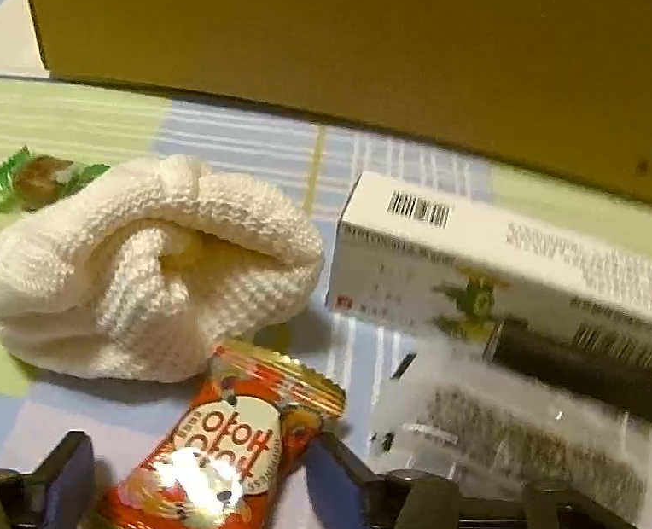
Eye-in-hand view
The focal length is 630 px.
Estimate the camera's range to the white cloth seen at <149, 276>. 14.7 cm.
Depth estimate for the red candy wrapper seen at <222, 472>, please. 14.4 cm.
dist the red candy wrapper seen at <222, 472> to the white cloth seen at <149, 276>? 5.0 cm.
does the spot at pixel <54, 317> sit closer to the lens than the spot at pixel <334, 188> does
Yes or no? Yes.
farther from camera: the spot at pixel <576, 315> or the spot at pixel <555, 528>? The spot at pixel <576, 315>.
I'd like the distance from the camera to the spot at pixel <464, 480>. 14.9 cm.
